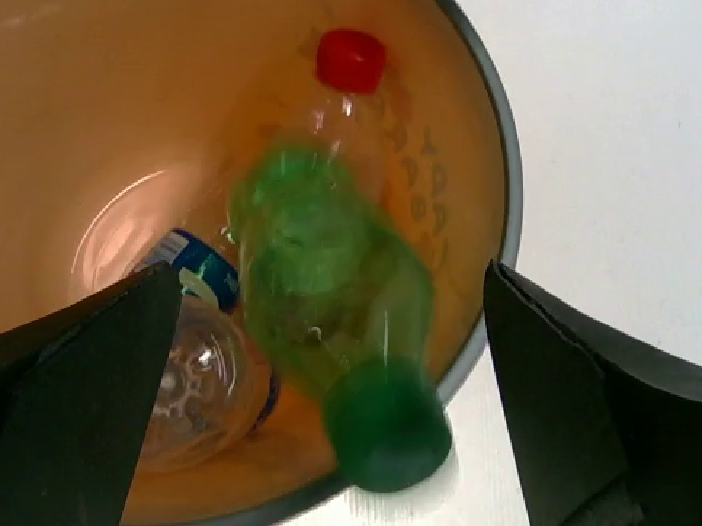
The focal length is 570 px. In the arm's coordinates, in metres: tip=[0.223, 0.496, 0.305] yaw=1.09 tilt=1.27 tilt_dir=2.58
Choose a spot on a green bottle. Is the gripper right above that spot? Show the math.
Green bottle: pixel (336, 291)
Where the gripper would land: (301, 313)
Offset right in the picture ≈ 0.012 m
Offset up in the picture ≈ 0.007 m
Picture right, in the arm's axes = (cos(yaw), sin(yaw)) = (cos(1.09), sin(1.09)) = (0.462, 0.887)
Picture up, in the arm's axes = (-sin(yaw), cos(yaw)) = (-0.887, 0.462)
Move = offset right × picture right + offset up × picture up = 0.012 × (0.462, 0.887) + 0.007 × (-0.887, 0.462) = (-0.001, 0.014) m
New position = tip + move = (0.223, 0.496) + (-0.001, 0.014) = (0.222, 0.510) m
Distance to move = √((-0.001)² + 0.014²) = 0.014 m
Lined up (within 0.02 m)? 0.014 < 0.02, so yes
